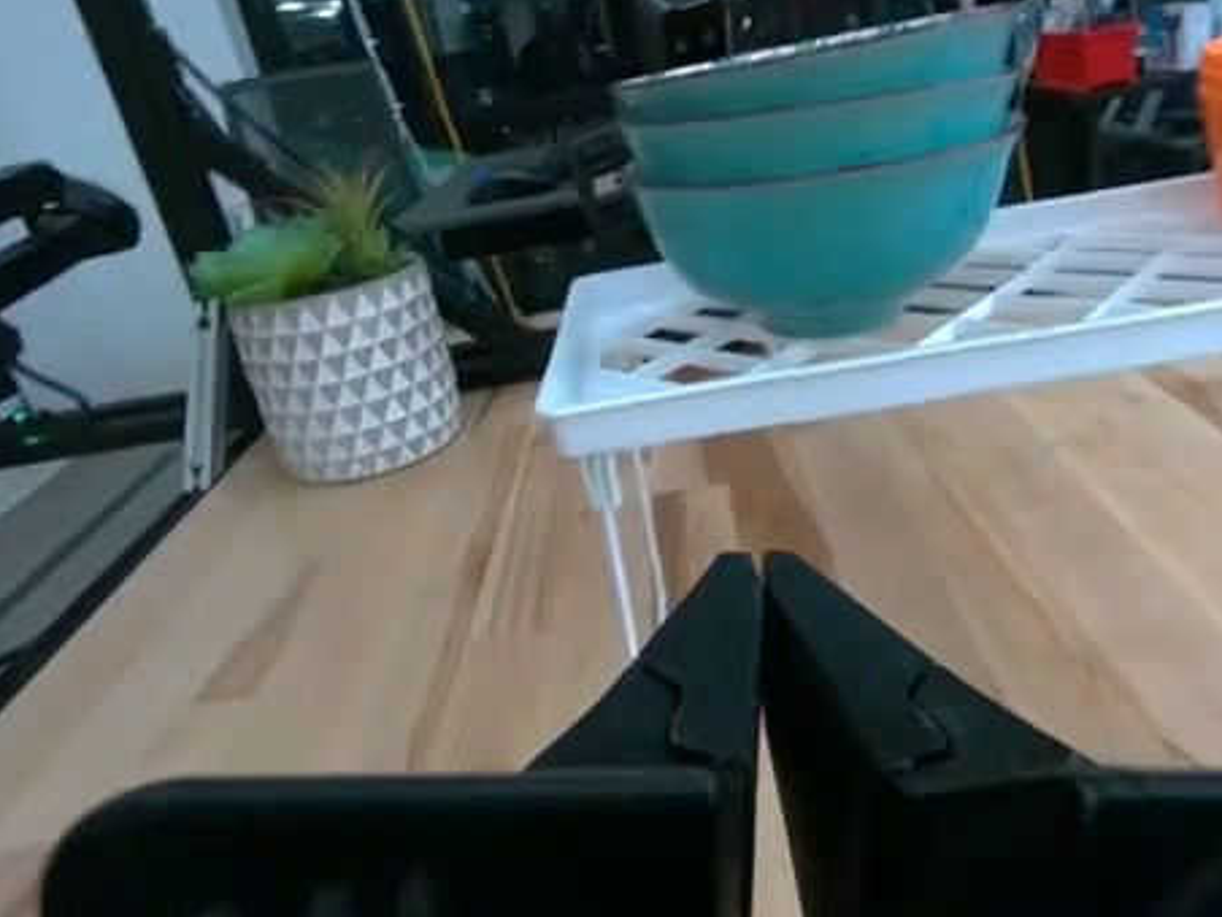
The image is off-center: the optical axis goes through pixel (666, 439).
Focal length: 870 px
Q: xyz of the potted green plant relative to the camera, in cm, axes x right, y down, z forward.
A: (-23.4, -9.8, 56.7)
